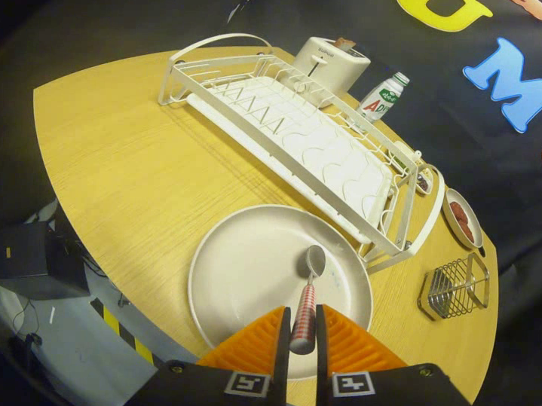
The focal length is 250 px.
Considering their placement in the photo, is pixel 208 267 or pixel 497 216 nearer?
pixel 208 267

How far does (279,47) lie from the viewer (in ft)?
2.462

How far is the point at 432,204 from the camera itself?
490 mm

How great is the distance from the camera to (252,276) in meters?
0.218

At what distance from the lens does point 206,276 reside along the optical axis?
0.657ft

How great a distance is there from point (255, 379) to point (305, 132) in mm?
384

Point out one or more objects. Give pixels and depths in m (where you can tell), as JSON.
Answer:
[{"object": "wooden table", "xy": [124, 166], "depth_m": 0.237}, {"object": "white toaster", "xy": [332, 62], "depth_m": 0.384}, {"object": "white dish rack", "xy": [289, 135], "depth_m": 0.362}, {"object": "small bottle", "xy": [384, 96], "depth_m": 0.424}, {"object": "small wire basket", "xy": [457, 286]}, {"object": "spoon", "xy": [306, 301]}]

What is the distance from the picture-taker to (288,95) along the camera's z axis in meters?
0.433

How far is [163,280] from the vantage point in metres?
0.188

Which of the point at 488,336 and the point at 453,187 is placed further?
the point at 453,187

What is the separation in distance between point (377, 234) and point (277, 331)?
15.5 cm

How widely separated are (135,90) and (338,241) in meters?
0.398

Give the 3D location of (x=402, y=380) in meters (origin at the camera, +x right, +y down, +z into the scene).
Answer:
(0.040, 0.068, 0.052)

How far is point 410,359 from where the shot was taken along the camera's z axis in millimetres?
223

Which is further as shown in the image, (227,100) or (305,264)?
(227,100)

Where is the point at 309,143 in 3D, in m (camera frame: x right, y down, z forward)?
(0.057, -0.106, 0.370)

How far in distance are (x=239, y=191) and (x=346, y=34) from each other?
2.671 feet

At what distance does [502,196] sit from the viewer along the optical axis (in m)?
0.650
